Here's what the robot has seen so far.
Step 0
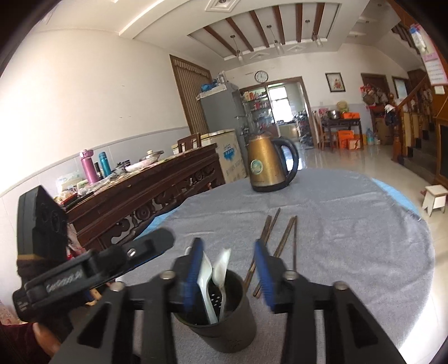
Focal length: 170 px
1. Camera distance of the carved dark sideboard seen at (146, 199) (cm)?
60 centimeters
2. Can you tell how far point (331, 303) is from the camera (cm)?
6 centimeters
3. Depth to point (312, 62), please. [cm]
302 centimeters
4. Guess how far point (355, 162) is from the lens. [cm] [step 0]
235 centimeters
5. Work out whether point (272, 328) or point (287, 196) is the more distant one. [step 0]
point (287, 196)
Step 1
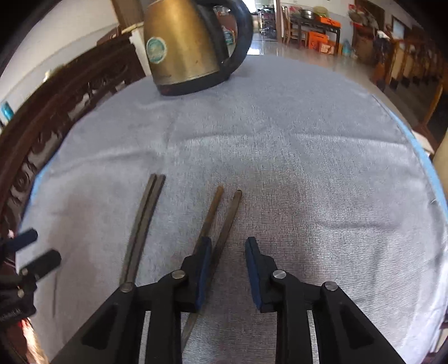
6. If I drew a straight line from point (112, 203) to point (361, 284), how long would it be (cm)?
26 centimeters
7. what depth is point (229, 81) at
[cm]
26 centimeters
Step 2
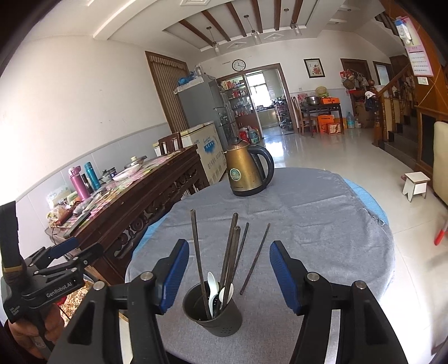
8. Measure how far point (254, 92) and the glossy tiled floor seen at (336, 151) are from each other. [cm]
305 centimeters
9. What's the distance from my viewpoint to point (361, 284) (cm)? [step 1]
9 centimeters
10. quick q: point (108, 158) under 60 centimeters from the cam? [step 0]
no
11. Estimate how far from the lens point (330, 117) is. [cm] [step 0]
306 centimeters
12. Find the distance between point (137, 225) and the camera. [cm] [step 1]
14 centimeters
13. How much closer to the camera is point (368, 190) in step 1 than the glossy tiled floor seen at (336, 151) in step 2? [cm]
226 centimeters
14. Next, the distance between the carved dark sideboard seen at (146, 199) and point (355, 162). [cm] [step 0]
314 centimeters
